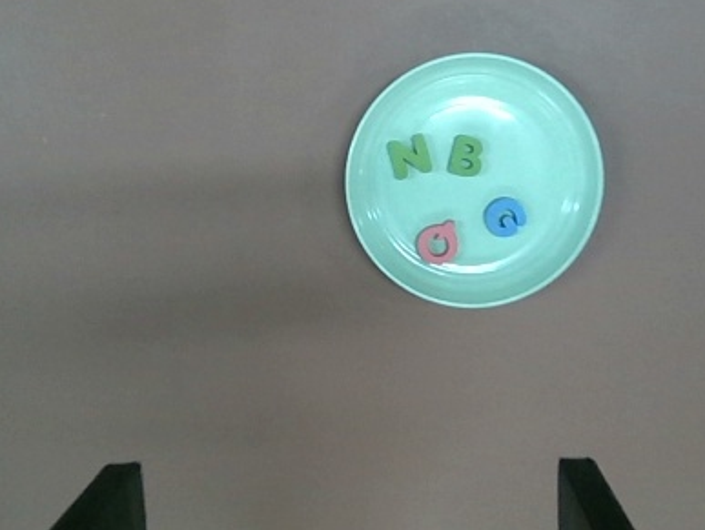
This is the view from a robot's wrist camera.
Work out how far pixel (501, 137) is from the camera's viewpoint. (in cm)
The depth is 54.5 cm.
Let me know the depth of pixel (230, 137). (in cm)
Pixel (230, 137) sits about 56.7 cm away.
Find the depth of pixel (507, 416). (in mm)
Looks like 608 mm.
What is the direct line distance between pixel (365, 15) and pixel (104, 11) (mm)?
~204 mm
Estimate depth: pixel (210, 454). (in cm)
Roughly 64.0 cm from the viewpoint.
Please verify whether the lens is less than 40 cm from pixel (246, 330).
No
